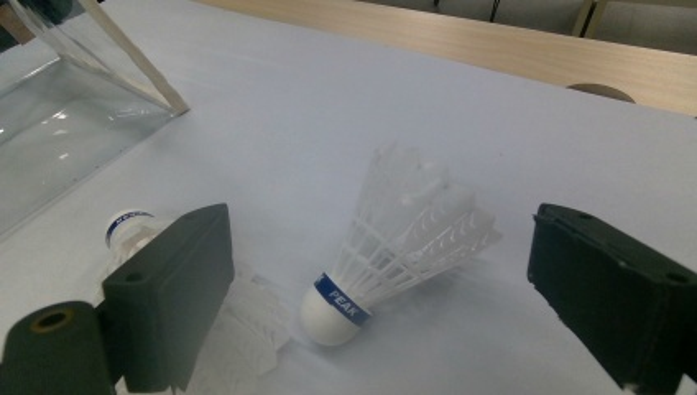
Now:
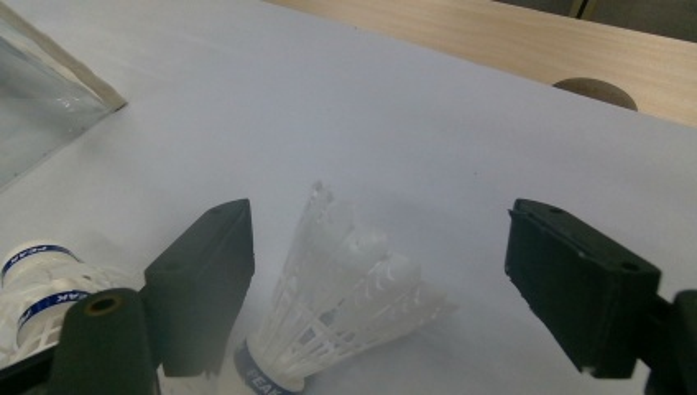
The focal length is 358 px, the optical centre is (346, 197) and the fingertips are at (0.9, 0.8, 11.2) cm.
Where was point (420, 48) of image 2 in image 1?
[443, 60]
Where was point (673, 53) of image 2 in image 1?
[665, 62]
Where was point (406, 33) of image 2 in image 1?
[428, 51]
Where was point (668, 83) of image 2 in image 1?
[662, 85]
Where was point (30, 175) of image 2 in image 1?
[110, 167]
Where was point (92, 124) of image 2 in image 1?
[160, 126]
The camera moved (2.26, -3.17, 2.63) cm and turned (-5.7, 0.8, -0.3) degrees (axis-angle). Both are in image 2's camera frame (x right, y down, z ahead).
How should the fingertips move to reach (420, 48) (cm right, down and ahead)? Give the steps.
Match in image 1: (443, 60)
Lens distortion: small
With the camera's turn undone = (443, 60) rotated by (5.7, -0.8, 0.3) degrees = (443, 19)
Disparity in y = 19 - 48 = -29 px
Pixels from centre = 19 - 197 = -178 px
Depth = (focal length * move down - pixels from centre * move ahead) / disparity = (358 * (-3.17) - (-178) * 2.63) / (-29) = (-1134.86 - (-468.14)) / (-29) = -666.72 / (-29) = 23.0 cm
Right of the camera = (x - centre x) * depth / focal length = (420 - 346) * 23.0 / 358 = 4.8 cm
Down from the camera = (y - centre y) * depth / focal length = (48 - 197) * 23.0 / 358 = -9.6 cm
Offset = (right, down, depth) - fingertips = (4.8, -9.6, 23.0) - (0.9, 0.8, 11.2) = (3.9, -10.4, 11.8) cm
Between the fingers? no
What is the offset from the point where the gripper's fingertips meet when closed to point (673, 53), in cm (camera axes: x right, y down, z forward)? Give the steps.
Match in image 1: (665, 62)
Lens distortion: small
With the camera's turn undone = (665, 62) rotated by (5.7, -0.8, 0.3) degrees = (671, 23)
Disparity in y = 23 - 53 = -30 px
Pixels from centre = 23 - 197 = -174 px
Depth = (focal length * move down - pixels from centre * move ahead) / disparity = (358 * (-3.17) - (-174) * 2.63) / (-30) = (-1134.86 - (-457.62)) / (-30) = -677.24 / (-30) = 22.6 cm
Right of the camera: about 20.8 cm
Down from the camera: about -9.2 cm
Offset = (right, down, depth) - fingertips = (20.8, -9.2, 22.6) - (0.9, 0.8, 11.2) = (19.9, -10.0, 11.4) cm
Between the fingers? no
